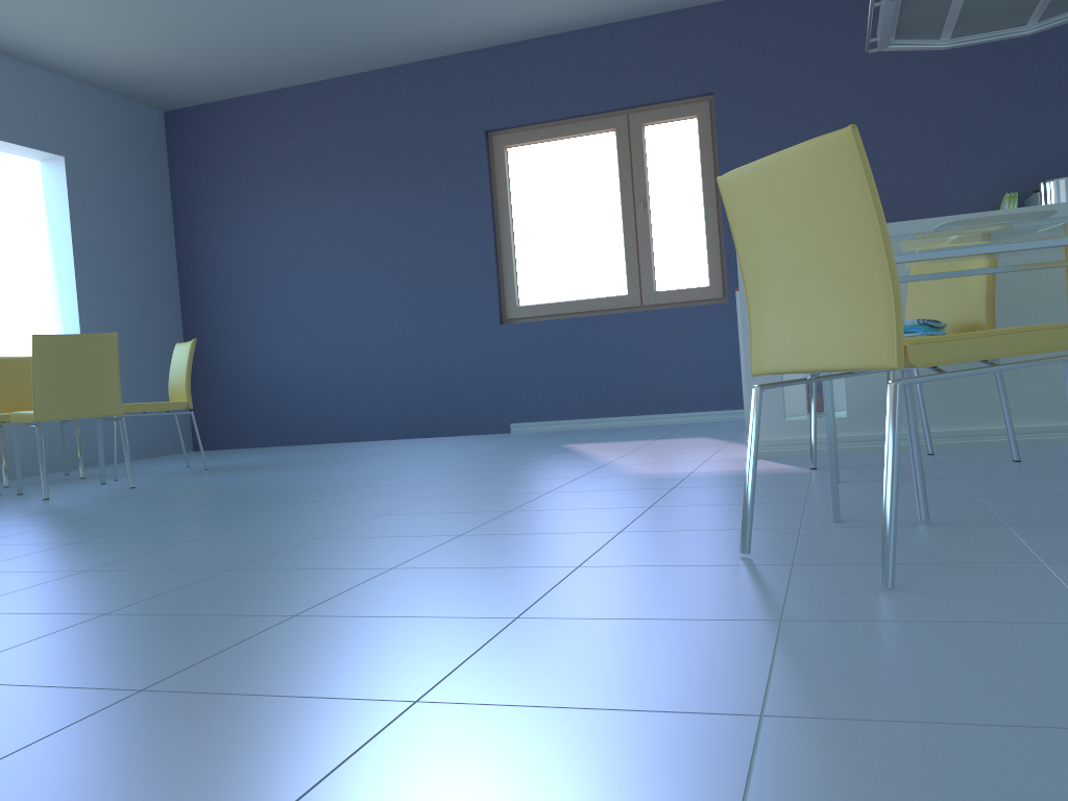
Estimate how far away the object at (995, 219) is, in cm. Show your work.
Endpoints: (933, 231), (1056, 209)
Actual size: about 26.2 cm
Size in pixels = sqrt((1056 - 933)^2 + (231 - 209)^2) = 125 px
Focal length: about 920 px
Distance = focal length * actual size / size in pixels = 920 * 26.2 / 125 = 192.8 cm
